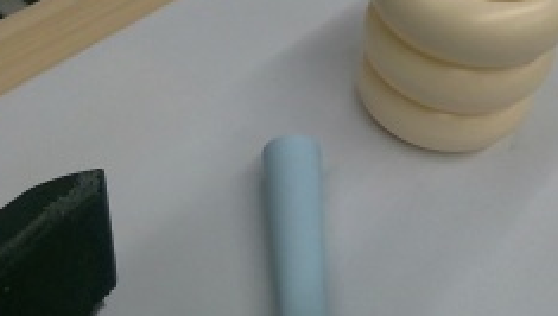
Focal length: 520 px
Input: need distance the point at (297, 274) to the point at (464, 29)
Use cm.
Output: 13.2
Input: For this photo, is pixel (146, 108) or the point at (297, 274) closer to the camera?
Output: point at (297, 274)
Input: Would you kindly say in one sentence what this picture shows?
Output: The picture shows a close view of a pale surface with a light blue stick-like object, a cream ringed object and part of a dark, angular object on or above it.
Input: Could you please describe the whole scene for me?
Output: A light blue, rounded stick-like object lies on a pale grey or white surface, running out of view at the bottom. At the upper right is a glossy cream object with stacked, rounded rings, and a dark, angular object comes in at the lower left. A strip of light wood-like material crosses the upper left corner.
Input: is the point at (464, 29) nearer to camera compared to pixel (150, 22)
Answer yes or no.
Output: Yes
